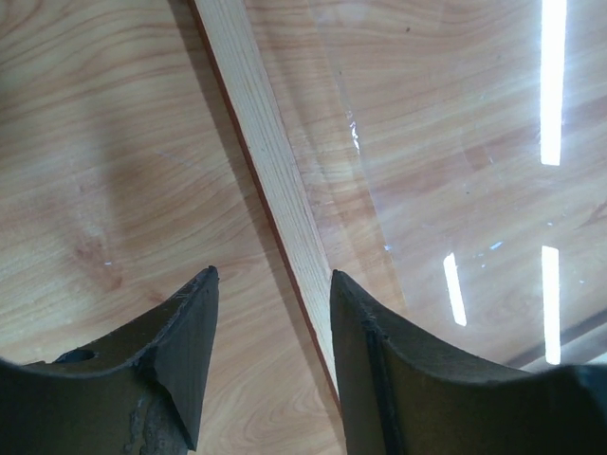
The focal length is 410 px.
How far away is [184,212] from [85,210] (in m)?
0.040

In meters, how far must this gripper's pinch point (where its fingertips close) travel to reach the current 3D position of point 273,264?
0.049

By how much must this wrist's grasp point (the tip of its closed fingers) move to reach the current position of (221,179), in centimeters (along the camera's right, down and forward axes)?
(-2.5, -4.0, 3.0)

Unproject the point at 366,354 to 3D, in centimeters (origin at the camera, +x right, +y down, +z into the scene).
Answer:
(1.4, 2.8, 9.0)

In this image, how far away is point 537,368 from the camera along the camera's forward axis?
0.918ft

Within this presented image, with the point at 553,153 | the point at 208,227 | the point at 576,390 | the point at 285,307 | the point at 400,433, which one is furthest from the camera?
the point at 553,153

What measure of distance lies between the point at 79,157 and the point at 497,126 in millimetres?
201

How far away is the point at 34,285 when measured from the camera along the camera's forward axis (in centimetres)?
16.4

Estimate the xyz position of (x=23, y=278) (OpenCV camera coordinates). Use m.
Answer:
(-0.117, 0.021, 0.161)

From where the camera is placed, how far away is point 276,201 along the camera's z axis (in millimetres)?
186

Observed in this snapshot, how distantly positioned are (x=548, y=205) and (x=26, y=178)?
0.877ft

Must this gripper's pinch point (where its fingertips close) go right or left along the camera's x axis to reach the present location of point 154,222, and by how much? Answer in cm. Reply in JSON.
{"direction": "left", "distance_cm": 5.4}

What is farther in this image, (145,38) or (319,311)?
(319,311)

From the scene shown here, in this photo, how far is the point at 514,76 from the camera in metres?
0.215

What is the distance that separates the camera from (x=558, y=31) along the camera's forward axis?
0.217 meters

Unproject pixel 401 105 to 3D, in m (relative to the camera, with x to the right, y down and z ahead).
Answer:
(0.046, -0.058, 0.198)

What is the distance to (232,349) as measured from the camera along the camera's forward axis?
0.664 feet

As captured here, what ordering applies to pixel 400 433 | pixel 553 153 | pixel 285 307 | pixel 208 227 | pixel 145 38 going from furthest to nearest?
pixel 553 153 > pixel 285 307 > pixel 208 227 > pixel 145 38 > pixel 400 433

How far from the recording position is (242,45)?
0.164 m

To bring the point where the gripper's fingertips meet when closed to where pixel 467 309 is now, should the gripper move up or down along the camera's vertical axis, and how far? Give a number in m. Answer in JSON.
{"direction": "down", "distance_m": 0.030}

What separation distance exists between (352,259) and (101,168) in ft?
0.410

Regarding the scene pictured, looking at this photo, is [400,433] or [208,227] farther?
[208,227]

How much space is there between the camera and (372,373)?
8.5 centimetres

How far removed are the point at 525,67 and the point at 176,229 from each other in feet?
0.631

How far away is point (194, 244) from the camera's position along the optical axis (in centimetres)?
18.2

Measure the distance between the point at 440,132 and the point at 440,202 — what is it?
0.119 feet
